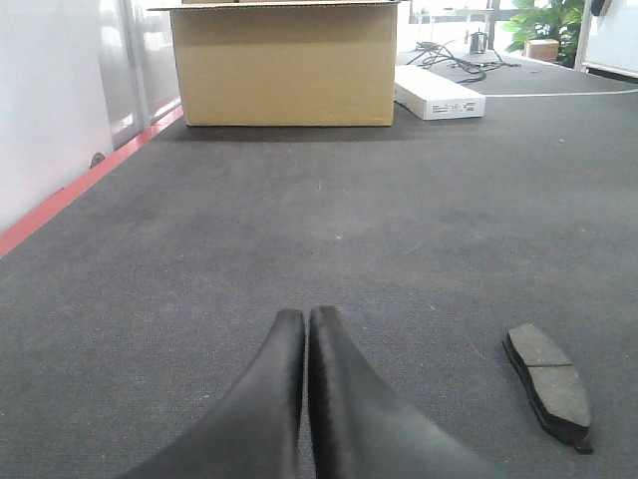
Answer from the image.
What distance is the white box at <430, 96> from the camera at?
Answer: Roughly 1120 mm.
